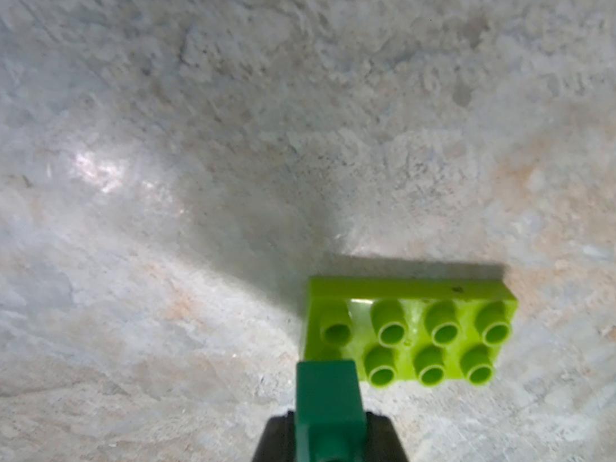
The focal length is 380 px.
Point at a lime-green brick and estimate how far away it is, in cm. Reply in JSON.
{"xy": [425, 330], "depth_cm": 11.4}
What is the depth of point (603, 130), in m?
0.103
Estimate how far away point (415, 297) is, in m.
0.110
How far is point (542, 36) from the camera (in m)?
0.090
